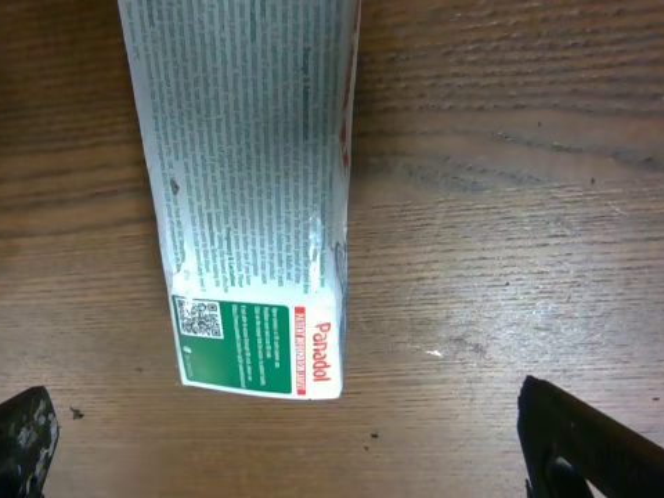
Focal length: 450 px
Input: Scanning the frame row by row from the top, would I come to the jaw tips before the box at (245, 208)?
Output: No
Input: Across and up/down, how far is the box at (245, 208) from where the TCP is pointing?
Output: Left 1 cm, then up 3 cm
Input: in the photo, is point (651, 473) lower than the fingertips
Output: Yes
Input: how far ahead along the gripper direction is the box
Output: 3 cm
